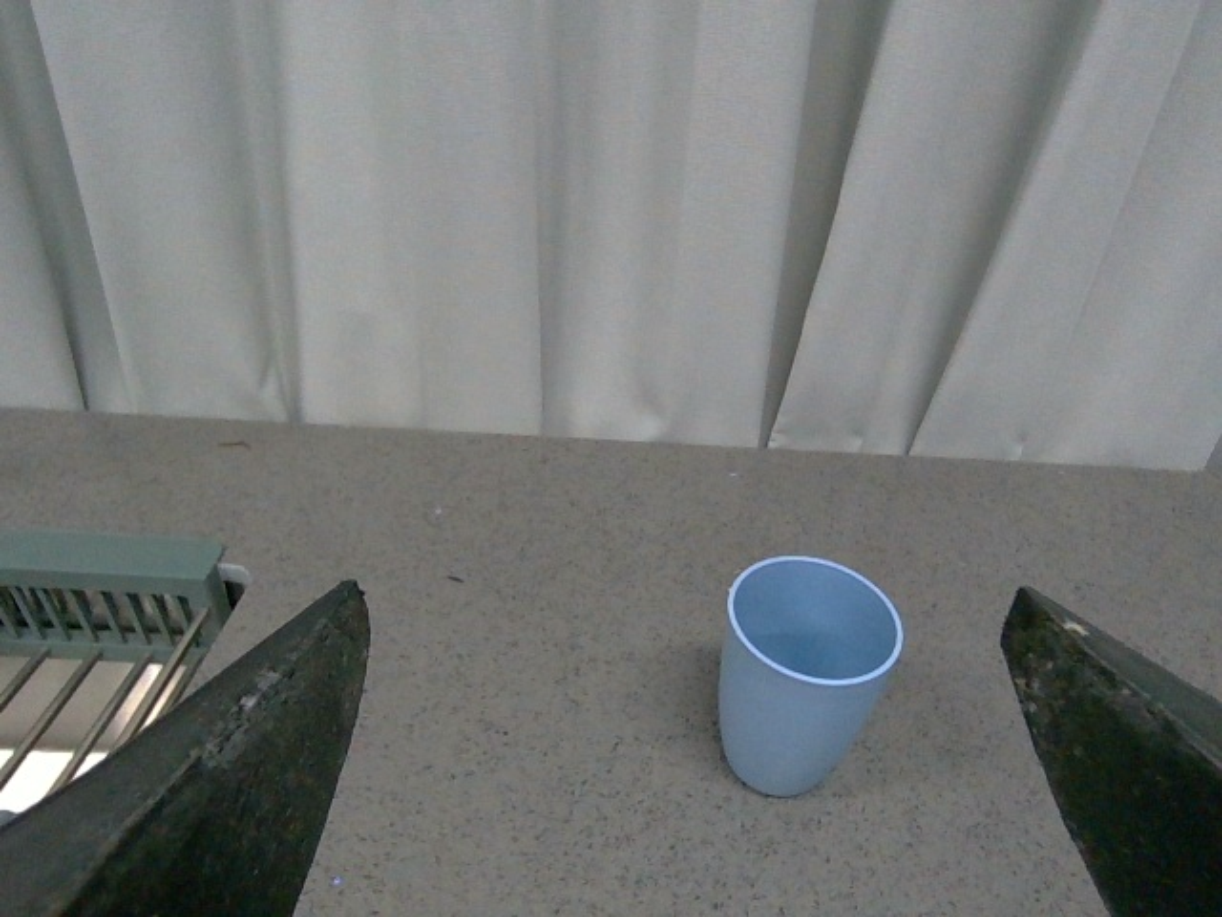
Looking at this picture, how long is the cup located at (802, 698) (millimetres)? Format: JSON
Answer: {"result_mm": 116}
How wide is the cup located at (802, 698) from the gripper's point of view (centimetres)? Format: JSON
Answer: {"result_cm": 7.2}
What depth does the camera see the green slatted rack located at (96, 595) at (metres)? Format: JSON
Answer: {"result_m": 0.487}
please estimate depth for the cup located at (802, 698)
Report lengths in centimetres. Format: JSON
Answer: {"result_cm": 32.1}
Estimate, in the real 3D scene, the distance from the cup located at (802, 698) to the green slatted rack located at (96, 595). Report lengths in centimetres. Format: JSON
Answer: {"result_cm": 44.5}
